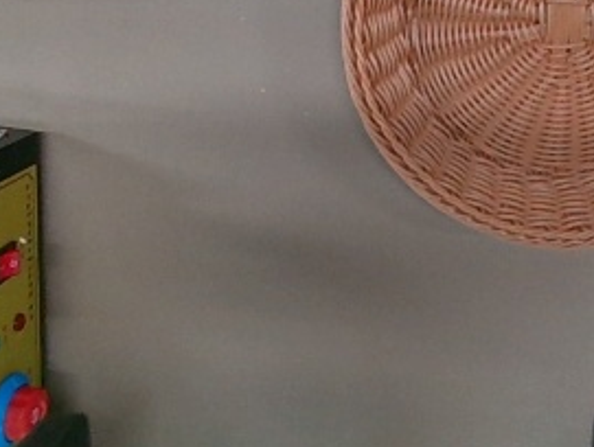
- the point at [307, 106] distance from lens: 62.2 centimeters
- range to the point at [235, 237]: 67.1 centimeters
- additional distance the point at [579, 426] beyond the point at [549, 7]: 11.3 centimeters
